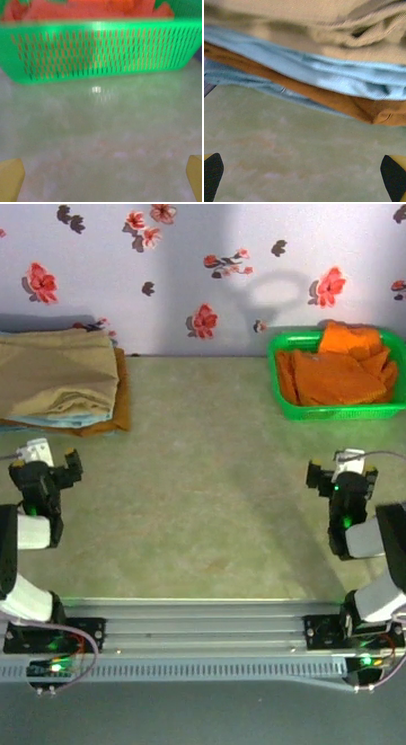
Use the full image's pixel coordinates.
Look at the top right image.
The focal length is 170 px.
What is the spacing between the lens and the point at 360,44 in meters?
0.156

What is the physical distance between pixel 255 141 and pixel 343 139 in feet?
0.343

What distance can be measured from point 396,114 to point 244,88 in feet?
0.709

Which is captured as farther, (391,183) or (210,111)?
(210,111)

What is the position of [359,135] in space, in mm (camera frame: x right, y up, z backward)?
(66, -42, -202)

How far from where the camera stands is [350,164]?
17.6 centimetres

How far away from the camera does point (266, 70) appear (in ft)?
0.652

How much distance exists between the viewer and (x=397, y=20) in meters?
0.143

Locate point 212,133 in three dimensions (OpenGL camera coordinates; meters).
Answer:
(-0.116, -0.041, -0.201)

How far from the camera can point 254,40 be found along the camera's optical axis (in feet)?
0.556

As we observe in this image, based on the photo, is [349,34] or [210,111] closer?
[349,34]

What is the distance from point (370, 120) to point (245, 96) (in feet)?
0.583

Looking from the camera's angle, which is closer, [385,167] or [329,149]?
[385,167]

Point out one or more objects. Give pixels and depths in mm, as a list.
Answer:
- light blue cloth [333,73]: 172 mm
- brown cloth [341,103]: 197 mm
- folded tan trousers [270,25]: 152 mm

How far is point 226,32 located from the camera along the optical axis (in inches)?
6.72

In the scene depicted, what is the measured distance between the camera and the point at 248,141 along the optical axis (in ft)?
0.636

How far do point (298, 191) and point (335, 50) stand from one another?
138 millimetres

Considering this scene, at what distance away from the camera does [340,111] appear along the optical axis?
199 millimetres
